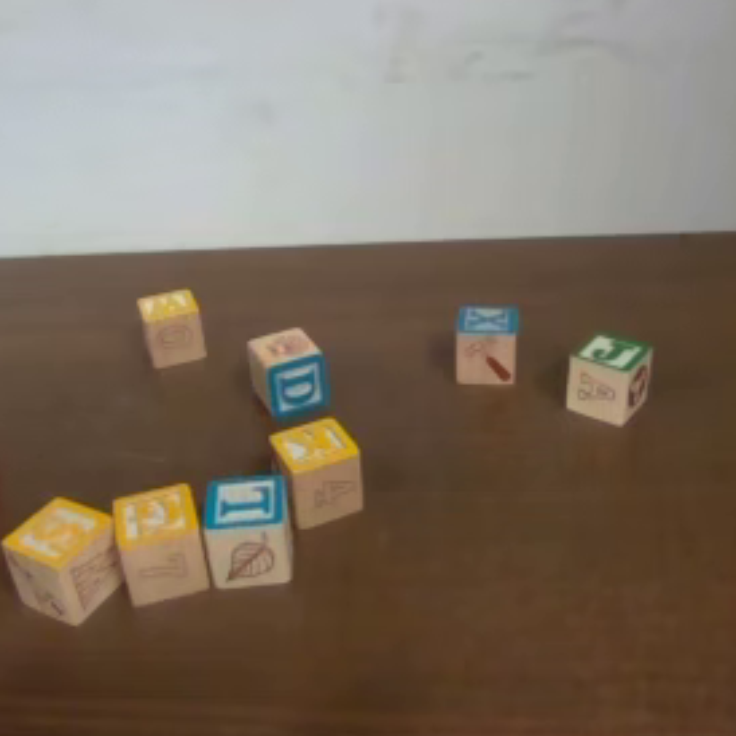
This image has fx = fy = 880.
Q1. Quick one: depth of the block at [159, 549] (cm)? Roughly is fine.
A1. 32

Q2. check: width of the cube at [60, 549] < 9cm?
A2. yes

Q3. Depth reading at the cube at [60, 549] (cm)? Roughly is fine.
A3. 32

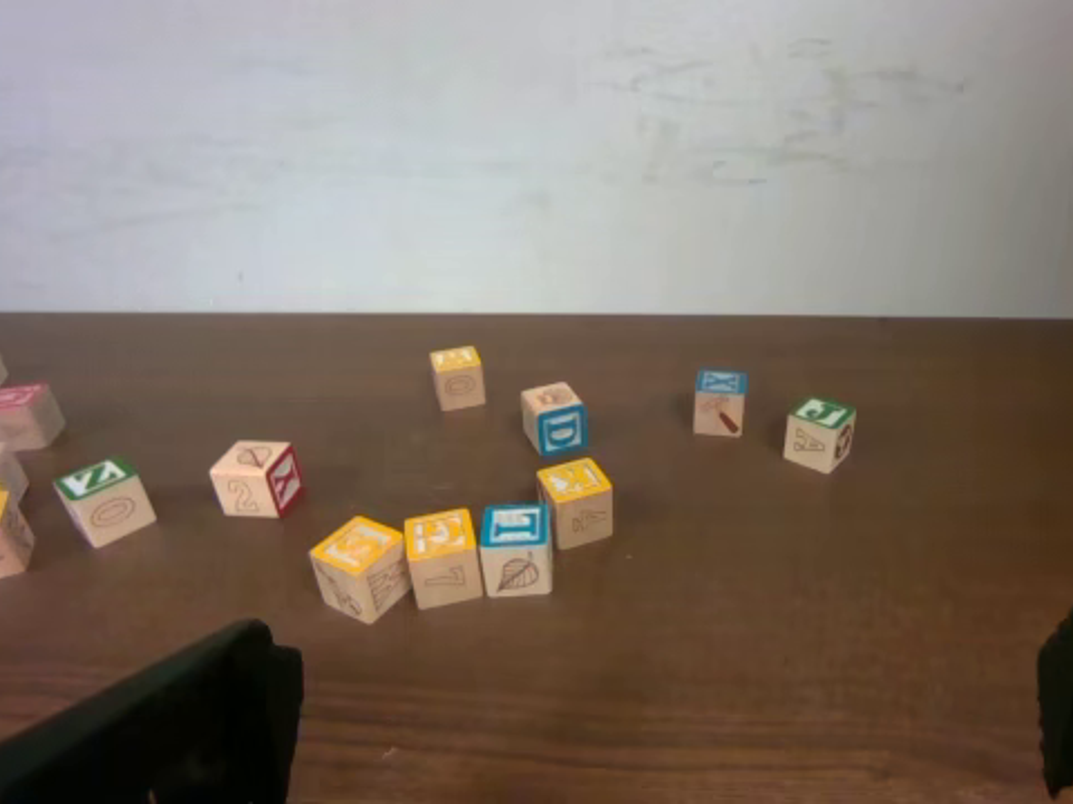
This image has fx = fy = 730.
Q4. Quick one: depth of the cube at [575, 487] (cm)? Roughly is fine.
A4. 36

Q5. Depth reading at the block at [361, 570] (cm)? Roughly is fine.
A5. 31

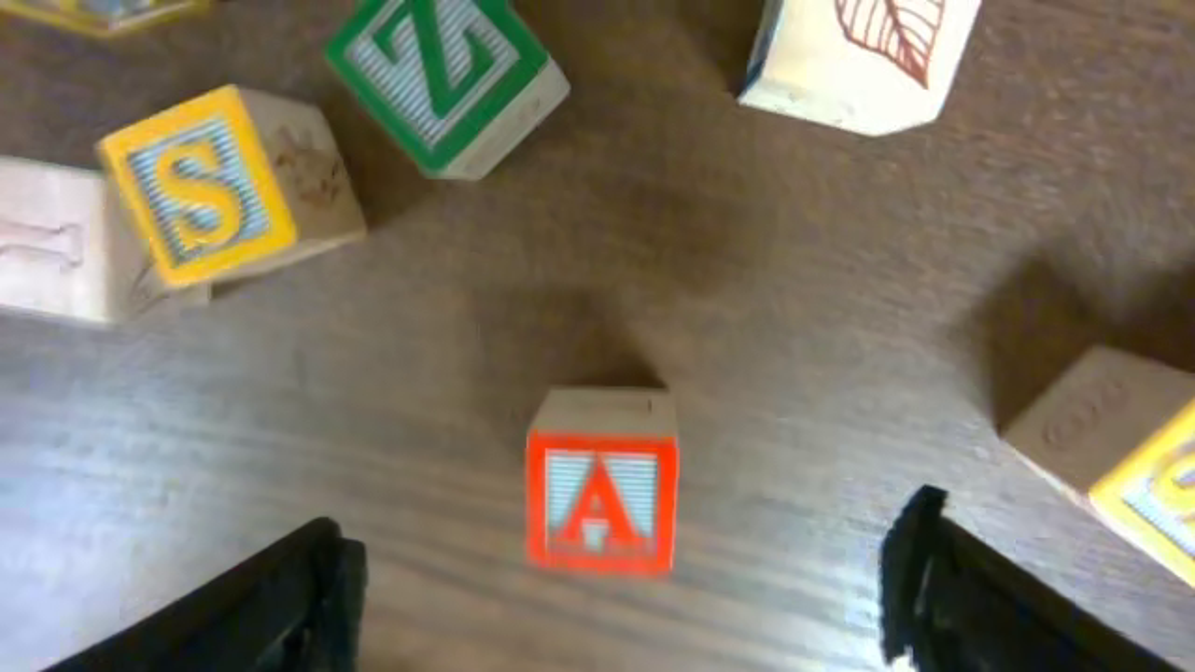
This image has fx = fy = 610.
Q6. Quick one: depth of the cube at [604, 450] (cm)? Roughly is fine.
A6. 12

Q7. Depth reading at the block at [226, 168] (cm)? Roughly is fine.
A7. 11

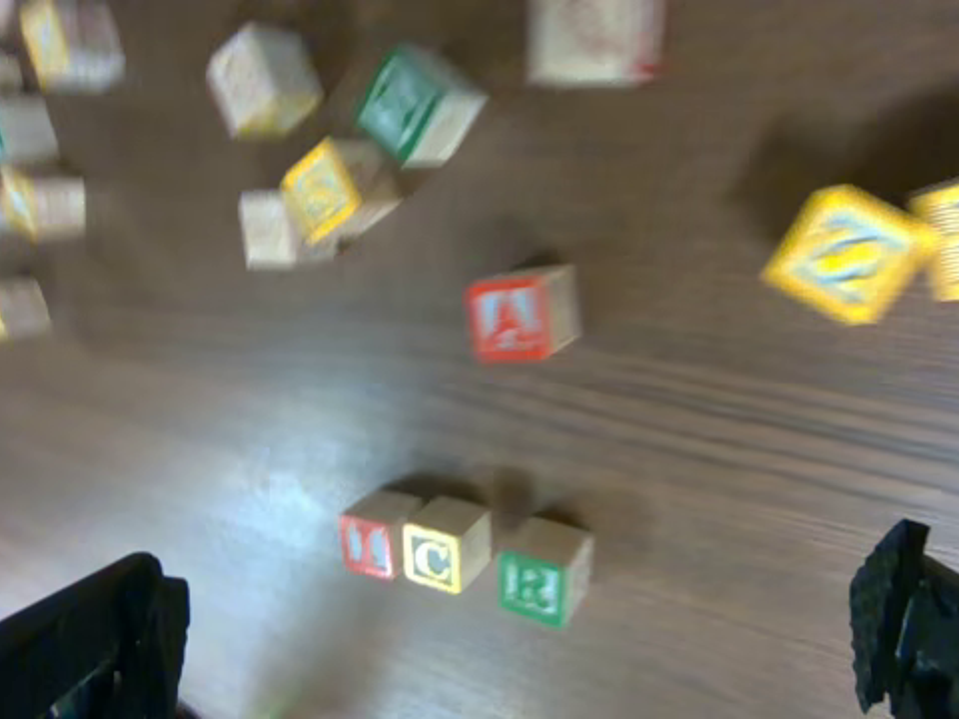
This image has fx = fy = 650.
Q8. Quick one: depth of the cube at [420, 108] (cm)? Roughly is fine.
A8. 24

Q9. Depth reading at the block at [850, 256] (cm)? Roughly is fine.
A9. 18

